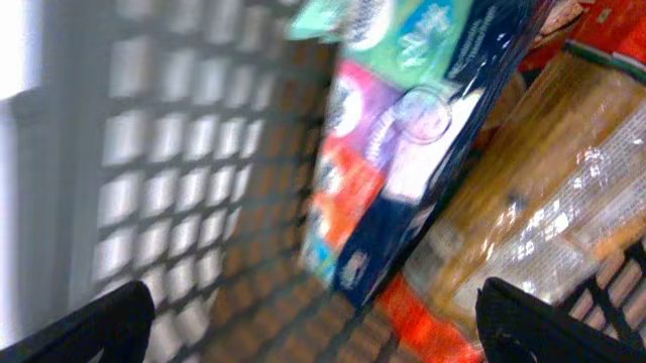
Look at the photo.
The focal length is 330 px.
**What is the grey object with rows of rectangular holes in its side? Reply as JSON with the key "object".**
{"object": "basket"}

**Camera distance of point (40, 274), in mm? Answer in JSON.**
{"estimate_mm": 169}

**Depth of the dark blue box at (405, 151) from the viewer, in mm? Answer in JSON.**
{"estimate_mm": 188}

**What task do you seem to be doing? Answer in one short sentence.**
I seem to be picking up or placing packaged items in a basket.

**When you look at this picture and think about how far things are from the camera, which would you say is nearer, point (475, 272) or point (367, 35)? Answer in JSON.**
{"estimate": "point (367, 35)"}

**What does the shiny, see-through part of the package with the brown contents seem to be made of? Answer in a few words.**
Clear plastic film

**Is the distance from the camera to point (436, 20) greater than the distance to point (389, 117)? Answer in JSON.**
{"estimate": false}

